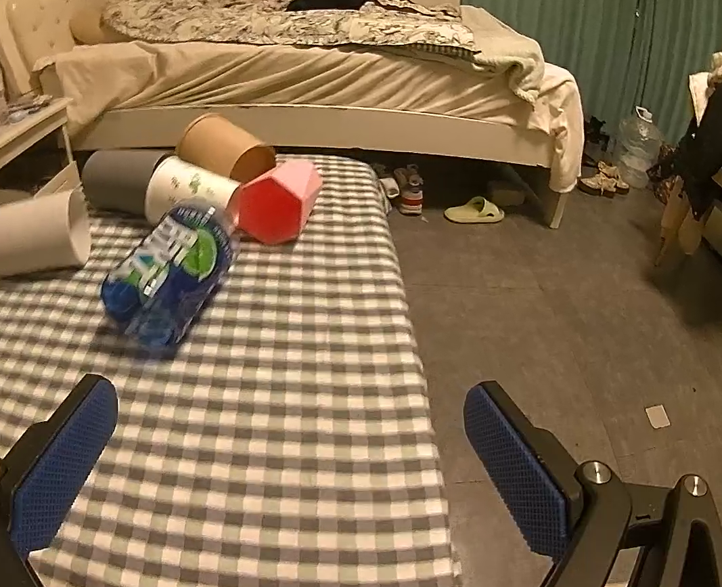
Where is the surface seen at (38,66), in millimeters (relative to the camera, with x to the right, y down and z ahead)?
(-1092, -787, 959)

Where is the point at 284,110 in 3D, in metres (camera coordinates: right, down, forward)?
(-0.222, -0.557, 1.169)

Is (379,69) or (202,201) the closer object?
(202,201)

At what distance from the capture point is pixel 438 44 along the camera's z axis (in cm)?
107.8

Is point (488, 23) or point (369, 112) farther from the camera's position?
point (488, 23)

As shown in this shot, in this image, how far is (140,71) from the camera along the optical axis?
3.478 ft

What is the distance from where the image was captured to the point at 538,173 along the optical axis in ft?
5.193

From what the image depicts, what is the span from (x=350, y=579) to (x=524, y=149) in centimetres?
141.7

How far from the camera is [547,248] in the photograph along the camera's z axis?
4.654 feet

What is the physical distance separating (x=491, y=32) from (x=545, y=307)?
40.76 inches

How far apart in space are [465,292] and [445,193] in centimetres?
58.3

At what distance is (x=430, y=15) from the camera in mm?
1590

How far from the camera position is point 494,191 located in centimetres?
157.0

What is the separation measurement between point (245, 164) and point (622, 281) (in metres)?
1.433

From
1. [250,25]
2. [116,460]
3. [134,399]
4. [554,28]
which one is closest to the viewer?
[116,460]

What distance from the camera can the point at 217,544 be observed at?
17.9 cm

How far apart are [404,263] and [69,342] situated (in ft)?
3.514

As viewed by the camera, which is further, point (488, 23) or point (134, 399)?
point (488, 23)

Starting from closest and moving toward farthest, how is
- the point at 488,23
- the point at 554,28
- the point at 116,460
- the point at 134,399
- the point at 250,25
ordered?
the point at 116,460, the point at 134,399, the point at 250,25, the point at 488,23, the point at 554,28

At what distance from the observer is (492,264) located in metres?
1.311

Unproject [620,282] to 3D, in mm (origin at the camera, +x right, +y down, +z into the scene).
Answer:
(960, -18, 1318)

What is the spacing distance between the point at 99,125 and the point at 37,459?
4.754 feet

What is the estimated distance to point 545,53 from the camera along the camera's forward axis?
2472 millimetres
